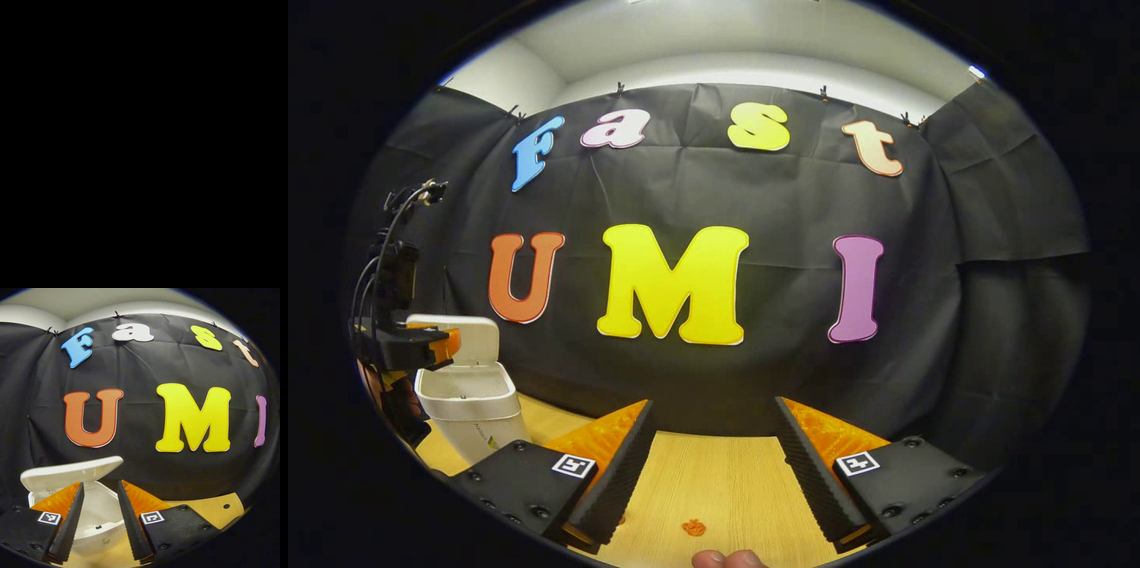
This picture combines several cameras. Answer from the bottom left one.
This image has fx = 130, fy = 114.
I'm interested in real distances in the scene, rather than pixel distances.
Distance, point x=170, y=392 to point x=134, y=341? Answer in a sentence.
Point x=134, y=341 lies at a distance from point x=170, y=392 of about 37 centimeters.
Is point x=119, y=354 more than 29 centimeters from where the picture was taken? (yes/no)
yes
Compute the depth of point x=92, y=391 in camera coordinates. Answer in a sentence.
Relative to the camera, point x=92, y=391 sits at a depth of 51 centimeters.
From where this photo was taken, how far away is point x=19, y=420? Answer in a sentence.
The depth of point x=19, y=420 is 46 centimeters.
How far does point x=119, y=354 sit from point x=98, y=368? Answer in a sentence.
From point x=98, y=368 to point x=119, y=354 it is 14 centimeters.
